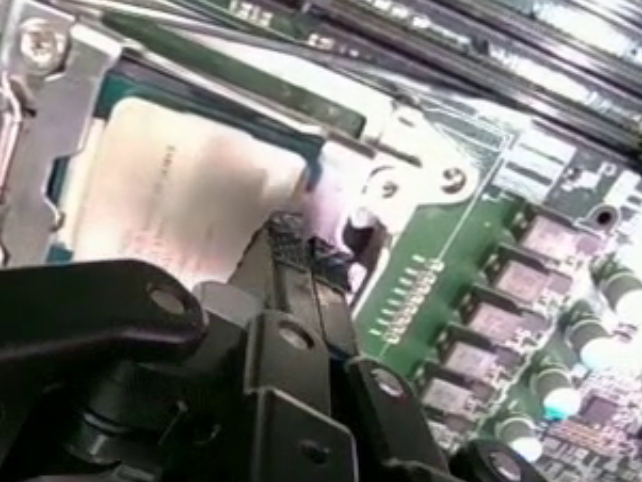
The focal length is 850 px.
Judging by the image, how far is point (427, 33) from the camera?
15.8cm

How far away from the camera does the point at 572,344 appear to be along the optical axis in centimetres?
18.6

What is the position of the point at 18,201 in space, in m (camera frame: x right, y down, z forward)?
(-0.059, -0.008, 0.162)

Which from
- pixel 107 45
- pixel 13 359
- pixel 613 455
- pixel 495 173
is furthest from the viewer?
pixel 613 455

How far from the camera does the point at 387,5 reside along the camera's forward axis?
15.5cm

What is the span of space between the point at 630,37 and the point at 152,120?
86 mm

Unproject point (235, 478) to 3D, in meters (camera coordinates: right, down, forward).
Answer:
(-0.009, 0.024, 0.085)

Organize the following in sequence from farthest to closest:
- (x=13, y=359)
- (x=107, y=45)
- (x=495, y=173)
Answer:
(x=495, y=173), (x=107, y=45), (x=13, y=359)

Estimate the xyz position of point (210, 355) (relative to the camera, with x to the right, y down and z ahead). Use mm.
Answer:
(-15, 15, 113)

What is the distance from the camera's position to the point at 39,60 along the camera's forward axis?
0.498 ft

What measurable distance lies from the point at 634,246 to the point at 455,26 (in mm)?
60

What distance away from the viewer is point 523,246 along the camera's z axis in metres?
0.175

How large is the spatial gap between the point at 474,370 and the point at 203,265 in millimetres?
62

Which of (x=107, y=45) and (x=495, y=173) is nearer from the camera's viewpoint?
(x=107, y=45)

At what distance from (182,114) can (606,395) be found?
114 millimetres

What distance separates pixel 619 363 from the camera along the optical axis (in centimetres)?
19.3

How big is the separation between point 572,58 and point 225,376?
0.091 m

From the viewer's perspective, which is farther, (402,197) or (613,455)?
(613,455)

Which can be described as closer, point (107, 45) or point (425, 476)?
point (425, 476)

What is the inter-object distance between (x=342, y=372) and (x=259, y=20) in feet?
0.222

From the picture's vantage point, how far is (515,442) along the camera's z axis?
0.191 m

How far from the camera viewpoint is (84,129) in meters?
0.156

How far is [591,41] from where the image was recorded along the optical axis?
6.28 inches
